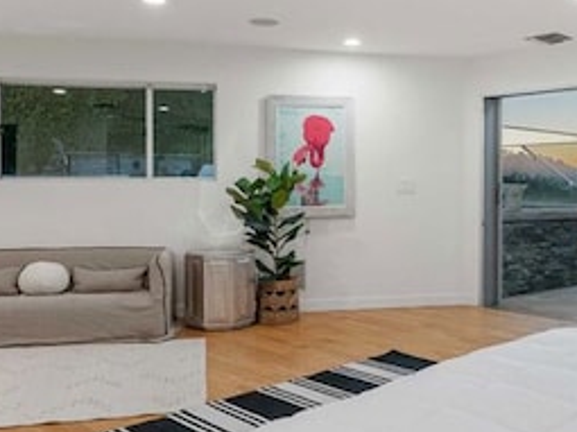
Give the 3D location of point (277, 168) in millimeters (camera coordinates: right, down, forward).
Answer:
(-65, -451, 5847)

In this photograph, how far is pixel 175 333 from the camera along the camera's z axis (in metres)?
5.26

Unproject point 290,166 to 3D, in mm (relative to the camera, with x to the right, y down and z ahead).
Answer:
(58, -466, 5755)

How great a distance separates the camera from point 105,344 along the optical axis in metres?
4.91

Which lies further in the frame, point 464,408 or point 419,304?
point 419,304

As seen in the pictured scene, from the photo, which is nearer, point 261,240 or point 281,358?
point 281,358

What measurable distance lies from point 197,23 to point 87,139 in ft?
5.35

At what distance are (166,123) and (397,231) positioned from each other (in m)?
2.38

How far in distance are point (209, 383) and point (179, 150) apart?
102 inches

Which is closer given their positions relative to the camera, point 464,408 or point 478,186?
point 464,408

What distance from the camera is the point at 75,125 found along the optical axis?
19.1ft

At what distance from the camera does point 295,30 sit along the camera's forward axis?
16.2ft

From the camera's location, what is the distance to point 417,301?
6.05m

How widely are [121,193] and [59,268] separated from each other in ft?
2.73

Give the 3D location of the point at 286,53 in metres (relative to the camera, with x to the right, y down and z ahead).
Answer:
(0.01, -1.52, 5.79)

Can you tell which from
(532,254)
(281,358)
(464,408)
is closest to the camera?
(464,408)

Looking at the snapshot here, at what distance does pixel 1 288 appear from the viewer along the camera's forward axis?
5.31 meters

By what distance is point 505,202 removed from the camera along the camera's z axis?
20.6ft

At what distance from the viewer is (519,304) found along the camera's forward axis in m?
6.00

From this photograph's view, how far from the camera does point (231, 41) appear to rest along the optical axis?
5.53 metres

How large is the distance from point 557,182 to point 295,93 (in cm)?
370

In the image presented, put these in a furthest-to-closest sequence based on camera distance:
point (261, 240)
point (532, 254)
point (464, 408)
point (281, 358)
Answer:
point (532, 254)
point (261, 240)
point (281, 358)
point (464, 408)

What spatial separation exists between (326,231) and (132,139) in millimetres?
1949
